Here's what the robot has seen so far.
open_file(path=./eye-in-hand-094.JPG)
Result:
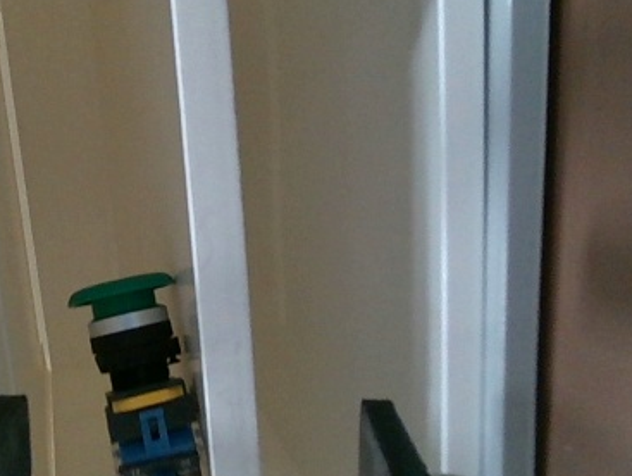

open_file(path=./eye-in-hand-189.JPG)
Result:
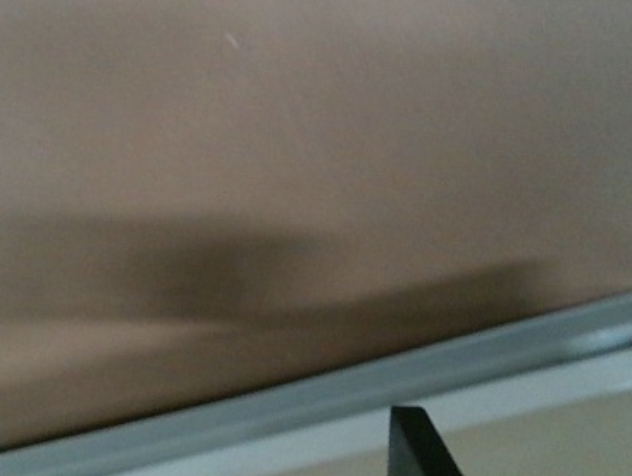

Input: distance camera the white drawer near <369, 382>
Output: 0.212 m
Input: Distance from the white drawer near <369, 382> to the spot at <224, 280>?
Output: 0.057 m
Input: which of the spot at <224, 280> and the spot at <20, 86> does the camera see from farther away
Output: the spot at <224, 280>
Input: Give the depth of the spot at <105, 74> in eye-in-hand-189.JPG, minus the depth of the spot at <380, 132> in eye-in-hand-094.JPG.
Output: -0.060 m
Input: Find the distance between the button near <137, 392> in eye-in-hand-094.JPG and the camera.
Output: 0.228 m
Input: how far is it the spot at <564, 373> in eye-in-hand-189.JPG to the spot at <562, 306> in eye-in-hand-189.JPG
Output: 0.021 m
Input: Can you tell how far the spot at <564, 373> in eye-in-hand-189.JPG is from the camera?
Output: 0.209 m
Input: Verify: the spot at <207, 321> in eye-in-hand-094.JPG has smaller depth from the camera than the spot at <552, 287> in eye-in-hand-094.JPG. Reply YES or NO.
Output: YES
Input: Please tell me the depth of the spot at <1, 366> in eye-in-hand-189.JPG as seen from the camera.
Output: 0.198 m
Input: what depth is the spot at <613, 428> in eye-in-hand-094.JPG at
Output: 0.175 m
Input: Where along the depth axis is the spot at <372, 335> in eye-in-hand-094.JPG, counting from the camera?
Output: 0.235 m
